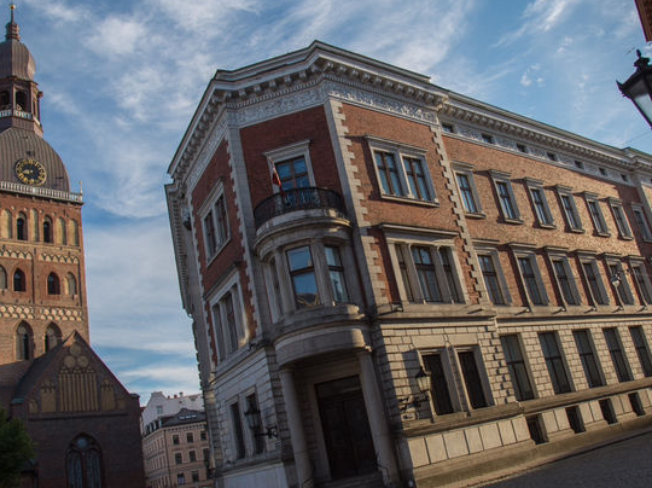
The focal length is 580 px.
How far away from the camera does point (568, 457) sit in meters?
20.2

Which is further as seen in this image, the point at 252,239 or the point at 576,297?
the point at 576,297

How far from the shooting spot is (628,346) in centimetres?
3017

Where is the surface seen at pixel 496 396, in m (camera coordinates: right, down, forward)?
(6.41, 5.73, 21.73)

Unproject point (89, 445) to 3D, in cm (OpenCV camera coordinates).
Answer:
(-1821, 1551, 4457)

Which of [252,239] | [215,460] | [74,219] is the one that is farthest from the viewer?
[74,219]

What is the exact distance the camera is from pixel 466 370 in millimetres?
21664

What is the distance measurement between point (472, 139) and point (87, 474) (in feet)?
121

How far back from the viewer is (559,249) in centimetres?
2963

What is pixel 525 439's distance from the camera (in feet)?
71.3

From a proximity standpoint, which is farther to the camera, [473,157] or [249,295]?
[473,157]

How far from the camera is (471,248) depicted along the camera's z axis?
80.2 feet

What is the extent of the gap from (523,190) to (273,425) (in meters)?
18.6

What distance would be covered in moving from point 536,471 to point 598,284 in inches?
647

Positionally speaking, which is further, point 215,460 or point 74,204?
point 74,204

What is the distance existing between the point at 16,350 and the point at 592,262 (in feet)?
151

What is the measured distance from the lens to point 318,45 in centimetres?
2255

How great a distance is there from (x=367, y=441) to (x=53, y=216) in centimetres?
4844

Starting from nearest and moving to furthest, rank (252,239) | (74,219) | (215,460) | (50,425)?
(252,239) < (215,460) < (50,425) < (74,219)

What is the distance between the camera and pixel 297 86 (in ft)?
75.9

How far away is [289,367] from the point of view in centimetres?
1942

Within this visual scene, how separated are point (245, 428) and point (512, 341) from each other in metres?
11.8

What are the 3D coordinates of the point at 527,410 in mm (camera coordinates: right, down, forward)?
(7993, 6597, 23029)
